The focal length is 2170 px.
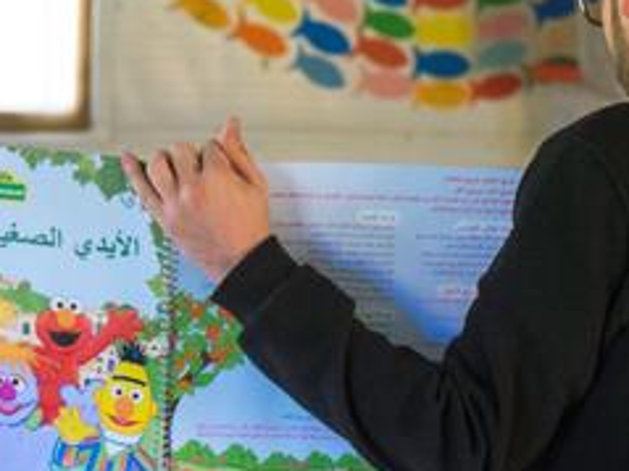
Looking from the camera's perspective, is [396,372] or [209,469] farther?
[209,469]

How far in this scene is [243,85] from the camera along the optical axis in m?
6.63

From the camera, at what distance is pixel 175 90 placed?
6.58 metres

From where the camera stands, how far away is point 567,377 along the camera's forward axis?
1501 mm

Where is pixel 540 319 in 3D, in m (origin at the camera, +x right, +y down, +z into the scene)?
(0.15, 0.06, 1.49)

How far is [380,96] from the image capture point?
22.1 feet

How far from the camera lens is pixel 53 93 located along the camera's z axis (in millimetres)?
6510

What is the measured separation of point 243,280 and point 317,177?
1.06 ft

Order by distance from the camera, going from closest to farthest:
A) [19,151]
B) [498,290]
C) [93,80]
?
1. [498,290]
2. [19,151]
3. [93,80]

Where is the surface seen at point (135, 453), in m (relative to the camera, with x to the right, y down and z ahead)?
(-0.17, 0.20, 2.01)

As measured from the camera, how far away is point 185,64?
658cm

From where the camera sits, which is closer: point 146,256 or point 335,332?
point 335,332

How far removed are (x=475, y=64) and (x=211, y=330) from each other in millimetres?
4848

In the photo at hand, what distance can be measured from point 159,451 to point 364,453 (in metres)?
0.48

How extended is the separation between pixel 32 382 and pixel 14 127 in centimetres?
455

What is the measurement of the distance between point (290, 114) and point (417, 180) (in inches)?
187

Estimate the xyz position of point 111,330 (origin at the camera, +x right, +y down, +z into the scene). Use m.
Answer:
(-0.19, 0.09, 1.99)

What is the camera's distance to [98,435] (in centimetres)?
200

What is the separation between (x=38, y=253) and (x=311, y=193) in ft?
0.86

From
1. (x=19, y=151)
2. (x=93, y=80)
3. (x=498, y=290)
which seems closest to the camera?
(x=498, y=290)

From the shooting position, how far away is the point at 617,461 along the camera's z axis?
1.55m

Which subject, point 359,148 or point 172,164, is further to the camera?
point 359,148

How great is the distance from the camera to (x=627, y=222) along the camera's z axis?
1500 millimetres
